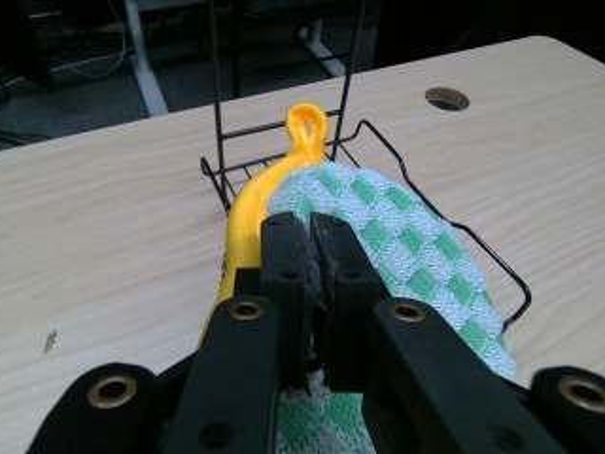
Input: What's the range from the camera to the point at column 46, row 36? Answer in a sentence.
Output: The image puts the point at column 46, row 36 at a depth of 70.4 inches.
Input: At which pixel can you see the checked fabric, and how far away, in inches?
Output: column 396, row 248, 5.3 inches
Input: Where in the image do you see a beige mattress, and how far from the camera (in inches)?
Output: This image doesn't seem to have a beige mattress in it.
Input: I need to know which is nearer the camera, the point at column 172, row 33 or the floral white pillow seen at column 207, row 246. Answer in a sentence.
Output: I don't see the floral white pillow anywhere in the frame.
